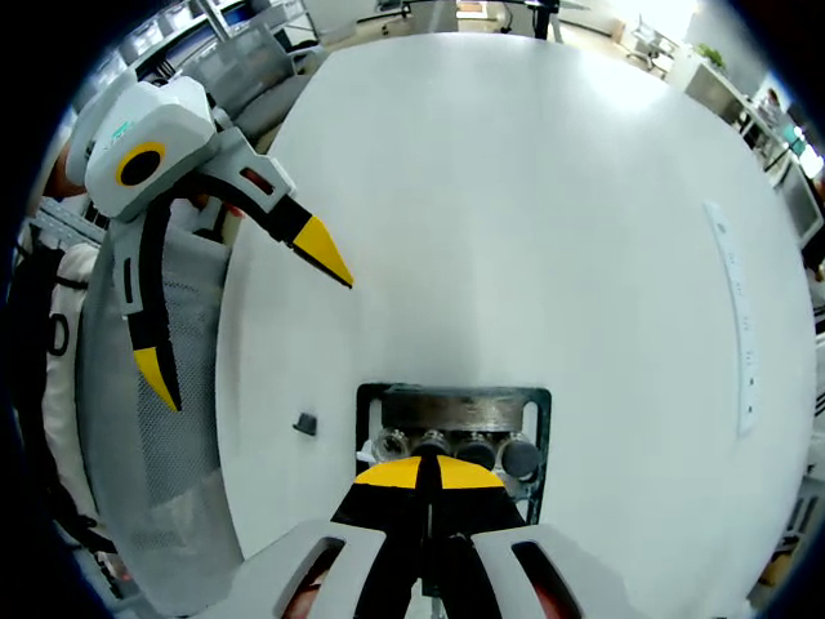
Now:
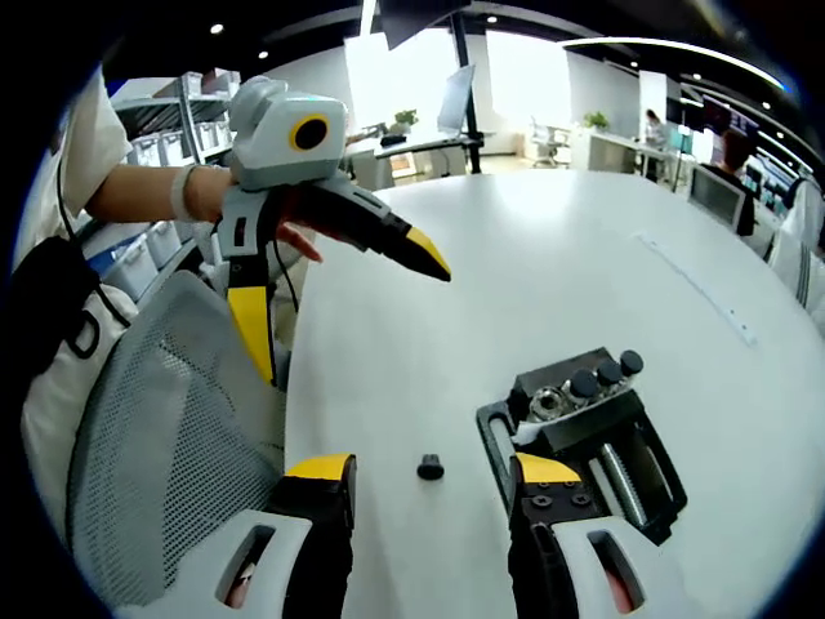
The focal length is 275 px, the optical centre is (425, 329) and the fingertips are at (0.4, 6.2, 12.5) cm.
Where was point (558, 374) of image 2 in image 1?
[427, 415]
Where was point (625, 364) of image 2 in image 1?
[506, 460]
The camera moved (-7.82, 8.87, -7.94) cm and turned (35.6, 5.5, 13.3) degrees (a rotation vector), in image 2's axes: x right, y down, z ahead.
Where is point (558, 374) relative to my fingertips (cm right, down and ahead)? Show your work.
Match in image 1: (427, 415)
Lens distortion: small
Without the rotation = (427, 415) rotated by (-35.6, -5.5, -13.3) degrees = (453, 690)
Shift in y = 690 - 374 = 316 px
Pixels from centre = 690 - 329 = 361 px
Depth = (focal length * move down - pixels from centre * move ahead) / shift = (275 * 8.87 - 361 * (-7.94)) / 316 = (2439.25 - (-2866.34)) / 316 = 5305.59 / 316 = 16.8 cm
Right of the camera: about 8.9 cm
Down from the camera: about 3.1 cm
From the fingertips = (right, down, depth) - fingertips = (8.9, 3.1, 16.8) - (0.4, 6.2, 12.5) = (8.5, -3.1, 4.3) cm
If I closed now, would that point be between the fingertips? no
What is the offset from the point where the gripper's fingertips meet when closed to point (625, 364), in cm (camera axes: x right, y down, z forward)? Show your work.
Match in image 1: (506, 460)
Lens distortion: noticeable, but triangulation still works here
Without the rotation = (506, 460) rotated by (-35.6, -5.5, -13.3) degrees = (604, 754)
Shift in y = 754 - 364 = 390 px
Pixels from centre = 754 - 329 = 425 px
Depth = (focal length * move down - pixels from centre * move ahead) / shift = (275 * 8.87 - 425 * (-7.94)) / 390 = (2439.25 - (-3374.5)) / 390 = 5813.75 / 390 = 14.9 cm
Right of the camera: about 13.5 cm
Down from the camera: about 2.4 cm
From the fingertips = (right, down, depth) - fingertips = (13.5, 2.4, 14.9) - (0.4, 6.2, 12.5) = (13.1, -3.8, 2.4) cm
If I closed now, would that point be between the fingertips? no
